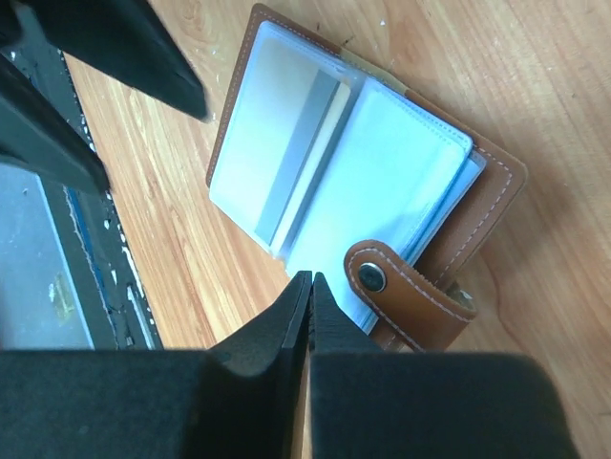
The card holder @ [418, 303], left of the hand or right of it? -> right
